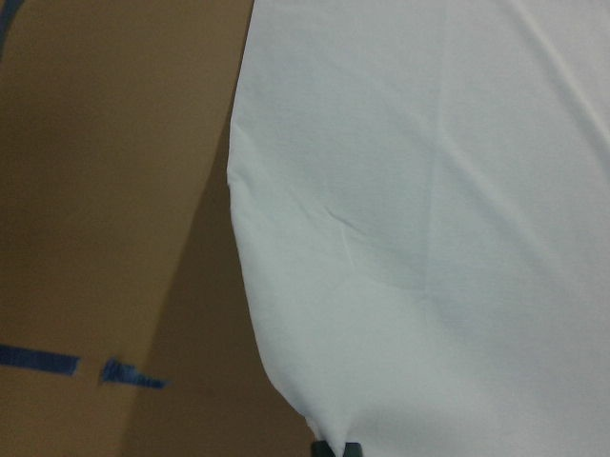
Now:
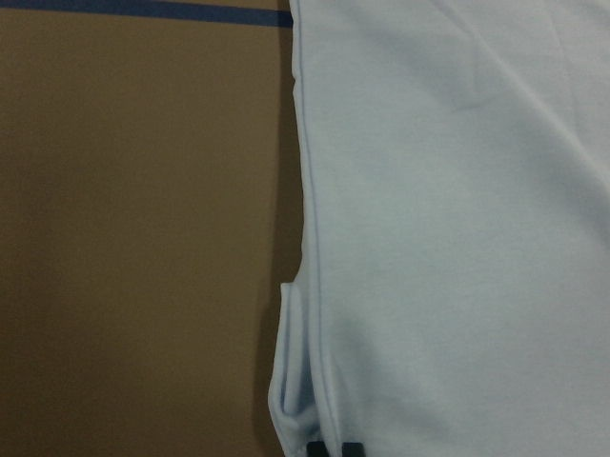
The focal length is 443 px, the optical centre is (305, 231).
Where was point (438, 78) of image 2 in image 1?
out of view
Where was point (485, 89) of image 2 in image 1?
out of view
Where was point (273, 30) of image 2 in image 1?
out of view
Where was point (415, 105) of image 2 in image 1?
out of view
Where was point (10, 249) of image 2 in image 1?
out of view
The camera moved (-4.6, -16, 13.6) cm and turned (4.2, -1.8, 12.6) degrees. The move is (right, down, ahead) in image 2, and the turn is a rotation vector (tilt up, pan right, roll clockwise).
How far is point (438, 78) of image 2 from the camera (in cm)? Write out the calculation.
Same point in image 1: out of view, so can't triangulate
Estimated depth ≈ 22.2 cm
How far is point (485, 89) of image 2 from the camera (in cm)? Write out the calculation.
Same point in image 1: out of view, so can't triangulate
Estimated depth ≈ 22.3 cm
